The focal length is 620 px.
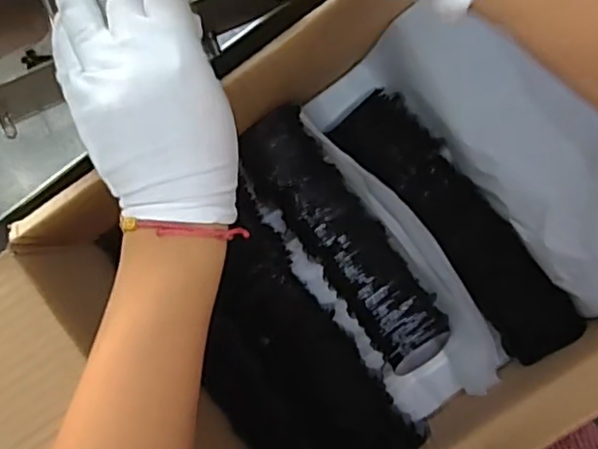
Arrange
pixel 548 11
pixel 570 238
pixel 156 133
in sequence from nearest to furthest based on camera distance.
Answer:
pixel 548 11
pixel 156 133
pixel 570 238

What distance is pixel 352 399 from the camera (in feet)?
1.555

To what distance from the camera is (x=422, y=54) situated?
1.509ft

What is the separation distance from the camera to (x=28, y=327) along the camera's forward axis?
0.368 metres

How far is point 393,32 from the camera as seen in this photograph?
0.468 metres

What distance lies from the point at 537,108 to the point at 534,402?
8.12 inches

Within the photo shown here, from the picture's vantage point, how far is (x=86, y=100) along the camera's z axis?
309 millimetres

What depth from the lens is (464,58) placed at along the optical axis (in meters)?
0.449

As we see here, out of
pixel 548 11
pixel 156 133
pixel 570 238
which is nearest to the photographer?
pixel 548 11

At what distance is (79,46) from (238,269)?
0.207 meters

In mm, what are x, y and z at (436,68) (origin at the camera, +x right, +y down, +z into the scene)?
(102, -116, 459)

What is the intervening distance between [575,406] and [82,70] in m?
0.337

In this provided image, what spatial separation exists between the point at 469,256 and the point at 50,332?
31.0cm

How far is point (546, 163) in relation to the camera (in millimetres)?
450

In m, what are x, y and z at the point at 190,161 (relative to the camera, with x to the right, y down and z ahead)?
(-0.055, -0.032, 0.314)

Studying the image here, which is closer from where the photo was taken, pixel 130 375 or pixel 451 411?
pixel 130 375

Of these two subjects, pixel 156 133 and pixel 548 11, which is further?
pixel 156 133

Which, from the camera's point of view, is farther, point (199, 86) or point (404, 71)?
point (404, 71)

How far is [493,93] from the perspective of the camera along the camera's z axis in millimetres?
451

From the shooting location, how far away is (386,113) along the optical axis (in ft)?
1.569

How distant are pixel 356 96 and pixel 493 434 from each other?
0.286 meters

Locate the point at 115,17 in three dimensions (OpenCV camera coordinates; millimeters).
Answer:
(-93, -104, 316)

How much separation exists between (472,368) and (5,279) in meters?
0.338
